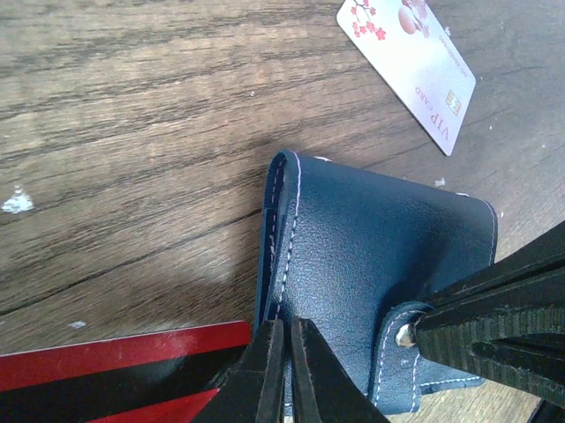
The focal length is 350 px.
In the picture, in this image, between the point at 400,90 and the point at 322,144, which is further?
the point at 400,90

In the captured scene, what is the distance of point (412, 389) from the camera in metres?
0.115

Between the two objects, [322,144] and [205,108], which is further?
[322,144]

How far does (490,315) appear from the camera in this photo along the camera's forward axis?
0.094 meters

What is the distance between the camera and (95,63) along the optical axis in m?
0.085

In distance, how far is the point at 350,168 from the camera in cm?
11.2

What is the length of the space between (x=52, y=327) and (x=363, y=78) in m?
0.130

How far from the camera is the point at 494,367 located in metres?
0.102

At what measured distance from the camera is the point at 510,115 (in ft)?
0.677

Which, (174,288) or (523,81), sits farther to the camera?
(523,81)

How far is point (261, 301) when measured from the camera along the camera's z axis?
0.102m

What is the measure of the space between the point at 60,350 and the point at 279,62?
0.103m

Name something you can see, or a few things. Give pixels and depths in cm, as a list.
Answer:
- near-centre card holder (380, 239): 11.1 cm

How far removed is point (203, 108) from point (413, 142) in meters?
0.097

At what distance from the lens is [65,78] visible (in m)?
0.081

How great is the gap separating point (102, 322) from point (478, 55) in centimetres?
21.5

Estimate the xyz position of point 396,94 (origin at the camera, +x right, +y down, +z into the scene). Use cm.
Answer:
(4.8, -5.2, 14.8)

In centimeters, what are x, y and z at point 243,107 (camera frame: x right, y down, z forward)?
(-1.3, -3.3, 10.7)
